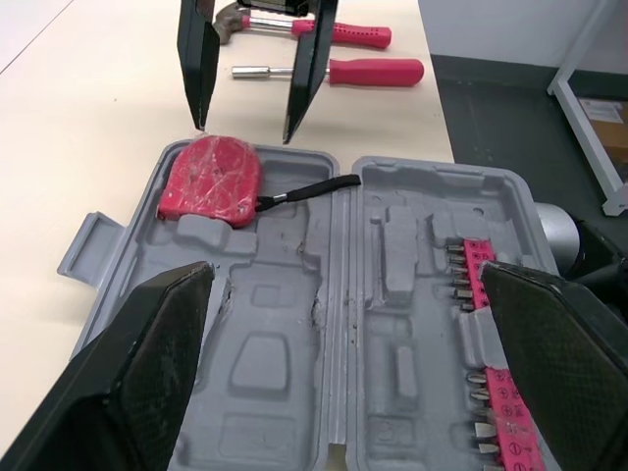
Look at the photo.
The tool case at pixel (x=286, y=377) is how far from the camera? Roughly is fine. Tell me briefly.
It's 193 mm away.
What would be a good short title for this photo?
Half-Empty Tool Kit on a Table
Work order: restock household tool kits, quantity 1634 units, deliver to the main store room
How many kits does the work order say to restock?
1634 units
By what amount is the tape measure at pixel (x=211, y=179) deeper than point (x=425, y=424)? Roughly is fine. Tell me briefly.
Looks like 62 mm.
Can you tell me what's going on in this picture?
An open grey plastic tool case sits on a pale tabletop, holding a red tape measure and some strips of metal bits. A hammer and a screwdriver-like tool, both with red handles, lie on the table behind it. Black gripper parts reach into the view from the edges.
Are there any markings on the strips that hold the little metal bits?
Yes, the strips have small dark symbols and lettering printed on them.
